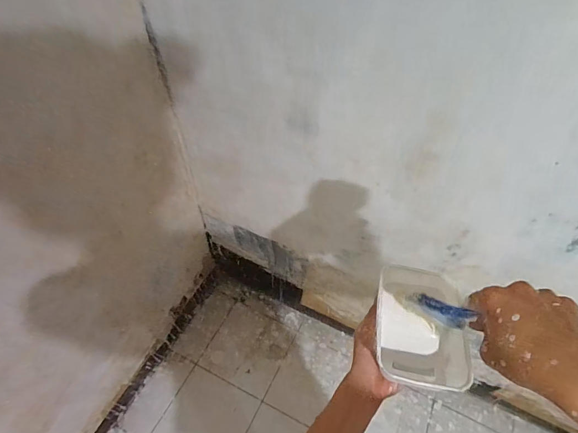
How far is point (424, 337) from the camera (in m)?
0.476
